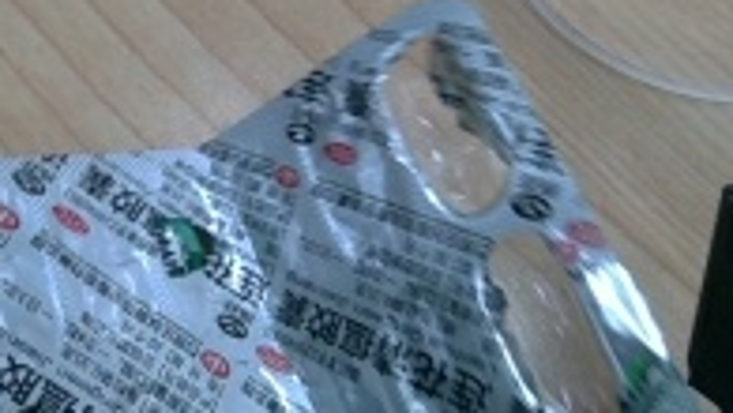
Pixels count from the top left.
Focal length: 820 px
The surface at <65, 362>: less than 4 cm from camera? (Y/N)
N.
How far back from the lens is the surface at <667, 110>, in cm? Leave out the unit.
13.2
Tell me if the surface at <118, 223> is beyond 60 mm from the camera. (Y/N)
Y.
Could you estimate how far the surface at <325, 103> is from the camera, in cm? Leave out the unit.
10.3
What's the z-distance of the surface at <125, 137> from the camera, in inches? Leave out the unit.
4.6
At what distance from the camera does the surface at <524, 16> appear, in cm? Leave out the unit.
13.5
